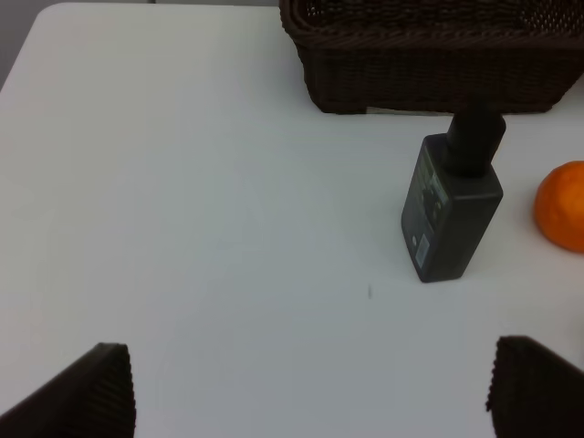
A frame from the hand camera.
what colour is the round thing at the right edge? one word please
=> orange
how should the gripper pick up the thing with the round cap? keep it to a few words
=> grip it around the flat sides
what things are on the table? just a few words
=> a basket, a bottle and a round fruit-like object
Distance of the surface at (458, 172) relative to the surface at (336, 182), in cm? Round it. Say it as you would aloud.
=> Sixteen centimetres
